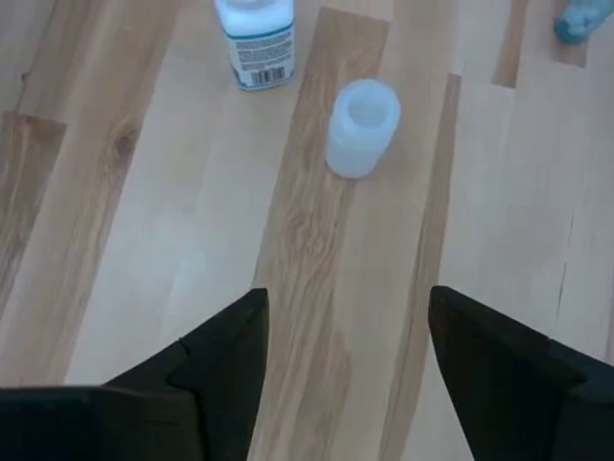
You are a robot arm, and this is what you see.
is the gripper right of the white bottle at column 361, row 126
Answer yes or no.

No

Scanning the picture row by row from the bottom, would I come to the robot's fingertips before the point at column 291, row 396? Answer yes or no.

No

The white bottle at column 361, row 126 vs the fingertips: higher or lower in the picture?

Higher

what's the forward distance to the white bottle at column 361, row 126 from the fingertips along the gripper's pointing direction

10.3 cm

